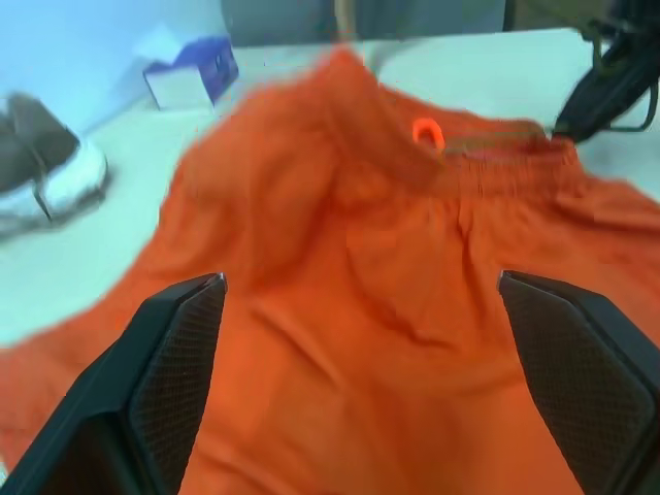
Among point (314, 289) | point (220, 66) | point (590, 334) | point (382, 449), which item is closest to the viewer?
point (590, 334)

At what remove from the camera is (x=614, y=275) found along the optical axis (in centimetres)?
23.3

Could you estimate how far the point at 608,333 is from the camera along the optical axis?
67mm

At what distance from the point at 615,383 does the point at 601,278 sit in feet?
0.66

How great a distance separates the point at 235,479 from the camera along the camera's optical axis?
19.2 centimetres

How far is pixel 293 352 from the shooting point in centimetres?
23.5

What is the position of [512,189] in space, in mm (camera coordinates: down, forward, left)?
(-44, 286, -129)

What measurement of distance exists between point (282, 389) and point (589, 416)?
0.17 meters

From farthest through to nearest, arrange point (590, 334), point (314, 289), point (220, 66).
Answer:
point (220, 66) > point (314, 289) > point (590, 334)

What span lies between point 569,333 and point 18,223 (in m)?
0.49

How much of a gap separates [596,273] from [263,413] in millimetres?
204

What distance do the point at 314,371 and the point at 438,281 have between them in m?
0.09

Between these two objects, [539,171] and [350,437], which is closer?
[350,437]

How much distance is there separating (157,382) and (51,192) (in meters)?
0.43

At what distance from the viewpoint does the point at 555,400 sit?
7.9 cm

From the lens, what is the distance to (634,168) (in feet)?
1.04

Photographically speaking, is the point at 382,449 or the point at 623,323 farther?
the point at 382,449

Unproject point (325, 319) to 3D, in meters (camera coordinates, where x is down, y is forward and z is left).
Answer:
(0.041, 0.247, 0.002)

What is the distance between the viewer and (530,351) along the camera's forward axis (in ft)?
0.29

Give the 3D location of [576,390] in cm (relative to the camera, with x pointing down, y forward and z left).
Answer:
(2.5, 7.2, -4.4)

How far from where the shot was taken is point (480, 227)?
0.27 meters

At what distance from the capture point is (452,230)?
10.72 inches

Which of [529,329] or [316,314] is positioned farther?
[316,314]
